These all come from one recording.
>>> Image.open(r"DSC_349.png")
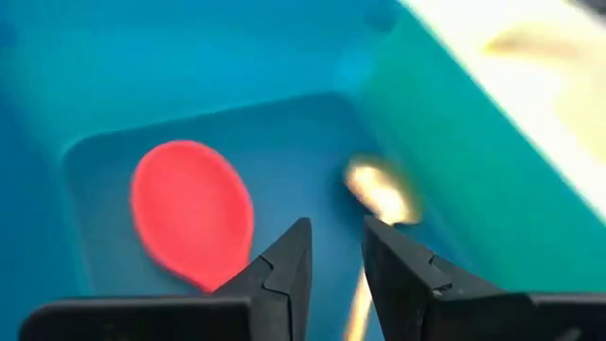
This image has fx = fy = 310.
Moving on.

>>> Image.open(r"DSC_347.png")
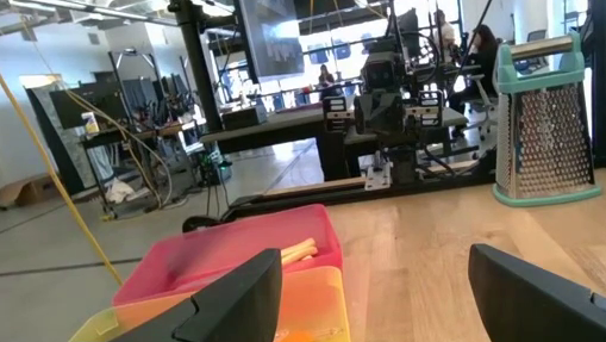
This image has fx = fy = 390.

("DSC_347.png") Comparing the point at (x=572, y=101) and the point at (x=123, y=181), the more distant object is the point at (x=123, y=181).
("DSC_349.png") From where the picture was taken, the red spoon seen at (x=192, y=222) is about 135 mm away.
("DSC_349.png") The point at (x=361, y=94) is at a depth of 214 mm.
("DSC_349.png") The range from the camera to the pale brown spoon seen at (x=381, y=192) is 159 mm.
